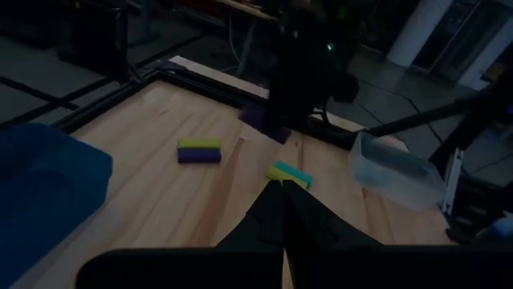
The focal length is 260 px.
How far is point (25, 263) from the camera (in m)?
0.26
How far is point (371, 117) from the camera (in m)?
3.16
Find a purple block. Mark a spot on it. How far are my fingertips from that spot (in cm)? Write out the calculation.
Where the fingertips would meet: pixel (282, 192), depth ~ 11.0 cm
Purple block: pixel (189, 155), depth ~ 44.4 cm
Ahead = object depth - fingertip depth = 44.4 - 11.0 = 33.4 cm
Right of the fingertips ~ -12.7 cm
Down from the fingertips ~ -0.5 cm
Distance = sqrt(ahead**2 + right**2 + down**2) = sqrt(33.4**2 + (-12.7)**2 + (-0.5)**2) = 35.7 cm
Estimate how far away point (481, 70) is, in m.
4.80
